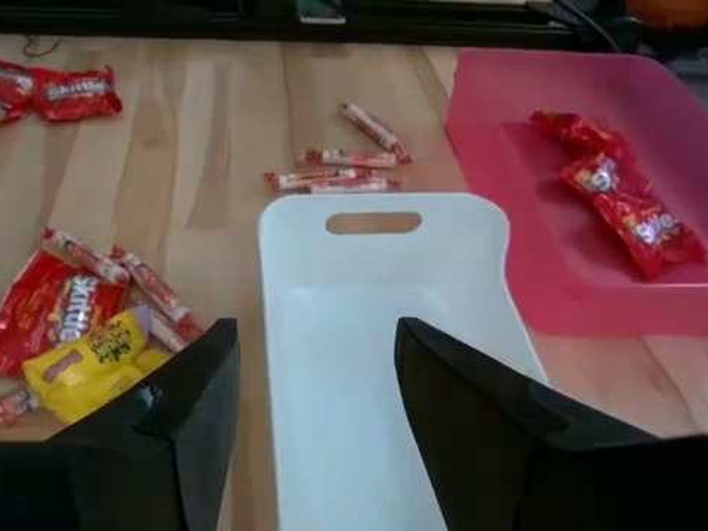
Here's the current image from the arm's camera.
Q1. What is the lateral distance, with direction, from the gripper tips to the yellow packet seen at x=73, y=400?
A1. Left by 11.9 centimeters

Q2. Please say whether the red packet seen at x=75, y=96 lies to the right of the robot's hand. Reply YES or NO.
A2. NO

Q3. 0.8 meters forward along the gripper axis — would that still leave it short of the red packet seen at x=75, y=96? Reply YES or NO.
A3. NO

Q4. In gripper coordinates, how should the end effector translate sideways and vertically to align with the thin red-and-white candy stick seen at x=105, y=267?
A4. Left by 12.6 centimeters, down by 5.4 centimeters

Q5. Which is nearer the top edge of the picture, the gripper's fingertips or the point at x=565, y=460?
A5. The gripper's fingertips

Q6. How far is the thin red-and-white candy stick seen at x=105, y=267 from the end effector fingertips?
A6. 23.5 centimeters

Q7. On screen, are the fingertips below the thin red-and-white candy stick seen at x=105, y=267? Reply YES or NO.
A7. YES

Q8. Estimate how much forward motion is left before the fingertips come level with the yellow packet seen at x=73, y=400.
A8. 10.8 centimeters

